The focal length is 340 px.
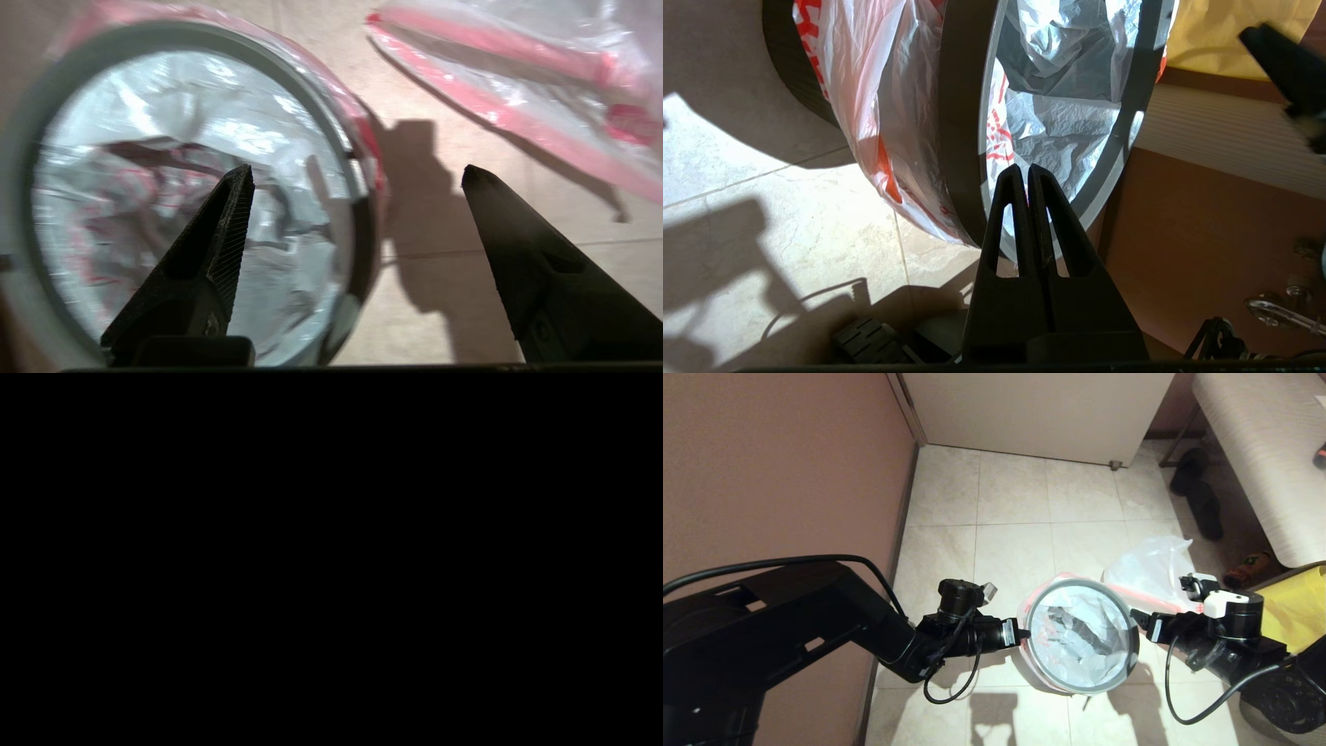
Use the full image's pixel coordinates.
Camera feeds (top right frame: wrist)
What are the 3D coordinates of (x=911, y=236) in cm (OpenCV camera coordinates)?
(-13.3, 7.9, 55.6)

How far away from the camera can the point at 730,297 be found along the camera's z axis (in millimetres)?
365

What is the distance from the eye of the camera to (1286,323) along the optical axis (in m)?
0.91

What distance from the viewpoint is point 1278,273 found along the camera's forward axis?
878 mm

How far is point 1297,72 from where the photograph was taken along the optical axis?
220 millimetres

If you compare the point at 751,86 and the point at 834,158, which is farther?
the point at 834,158

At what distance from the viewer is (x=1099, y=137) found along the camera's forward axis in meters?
0.30

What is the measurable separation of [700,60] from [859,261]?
11.78 inches

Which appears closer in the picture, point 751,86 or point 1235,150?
point 751,86

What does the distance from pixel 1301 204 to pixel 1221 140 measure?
0.34 meters

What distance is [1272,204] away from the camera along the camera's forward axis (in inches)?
32.44

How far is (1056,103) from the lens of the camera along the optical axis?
11.22 inches

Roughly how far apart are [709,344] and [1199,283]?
1175 mm

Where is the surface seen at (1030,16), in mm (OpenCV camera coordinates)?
(30, -137, 266)

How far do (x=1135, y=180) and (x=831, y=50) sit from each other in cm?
106.2

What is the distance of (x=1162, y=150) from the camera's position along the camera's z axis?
73.9 cm

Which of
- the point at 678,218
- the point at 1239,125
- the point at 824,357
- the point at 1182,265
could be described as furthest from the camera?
the point at 1182,265
